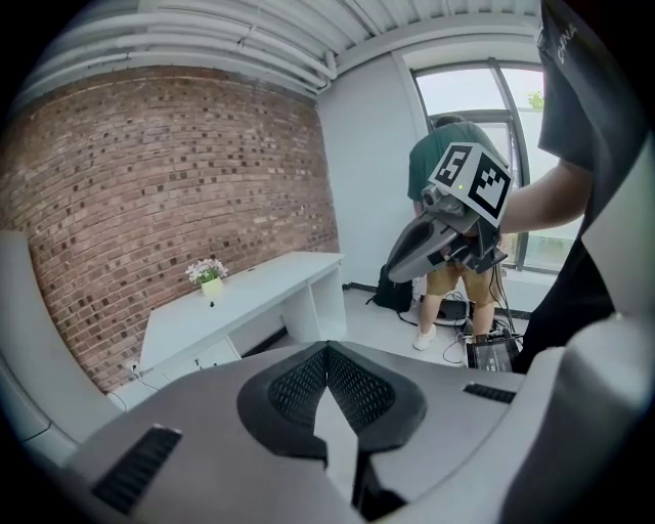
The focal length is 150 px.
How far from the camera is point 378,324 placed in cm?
140.7

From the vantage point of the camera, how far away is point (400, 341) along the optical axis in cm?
115.9

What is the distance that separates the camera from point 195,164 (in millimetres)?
767

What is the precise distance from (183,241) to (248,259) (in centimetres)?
49.5

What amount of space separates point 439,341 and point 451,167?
140.0cm

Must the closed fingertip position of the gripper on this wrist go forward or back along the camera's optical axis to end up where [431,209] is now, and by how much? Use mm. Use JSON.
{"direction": "forward", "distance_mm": 79}

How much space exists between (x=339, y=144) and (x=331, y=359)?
6.947 feet

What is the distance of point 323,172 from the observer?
1720 mm

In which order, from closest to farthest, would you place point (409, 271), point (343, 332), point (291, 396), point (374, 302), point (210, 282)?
point (291, 396), point (409, 271), point (210, 282), point (343, 332), point (374, 302)

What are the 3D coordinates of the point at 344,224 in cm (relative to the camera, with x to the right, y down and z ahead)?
(21.4, -50.1, 195.8)

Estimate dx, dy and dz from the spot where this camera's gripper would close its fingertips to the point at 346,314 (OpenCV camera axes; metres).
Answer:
(0.196, 0.511, 1.534)

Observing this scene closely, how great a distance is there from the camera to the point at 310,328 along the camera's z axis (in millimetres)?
1098

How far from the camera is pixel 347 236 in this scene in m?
1.997

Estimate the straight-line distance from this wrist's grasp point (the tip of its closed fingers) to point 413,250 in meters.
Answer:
0.146

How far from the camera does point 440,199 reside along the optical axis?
0.541 feet

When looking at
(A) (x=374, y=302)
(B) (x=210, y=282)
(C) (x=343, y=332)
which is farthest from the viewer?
(A) (x=374, y=302)

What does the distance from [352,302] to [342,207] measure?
119.7 centimetres

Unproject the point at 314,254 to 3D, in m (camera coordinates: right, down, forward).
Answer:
(-0.110, -0.076, 1.291)

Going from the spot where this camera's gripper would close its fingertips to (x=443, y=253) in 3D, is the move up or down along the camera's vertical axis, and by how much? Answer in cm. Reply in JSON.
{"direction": "up", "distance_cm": 6.6}

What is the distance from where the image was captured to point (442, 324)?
1167mm

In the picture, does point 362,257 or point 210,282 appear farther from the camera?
point 362,257

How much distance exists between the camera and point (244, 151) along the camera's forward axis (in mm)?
1009

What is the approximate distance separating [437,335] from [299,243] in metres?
1.547

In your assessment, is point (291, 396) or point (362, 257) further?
point (362, 257)

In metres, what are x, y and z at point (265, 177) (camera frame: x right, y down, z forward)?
(-0.538, -0.745, 1.192)

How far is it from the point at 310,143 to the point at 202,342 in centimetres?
198.9
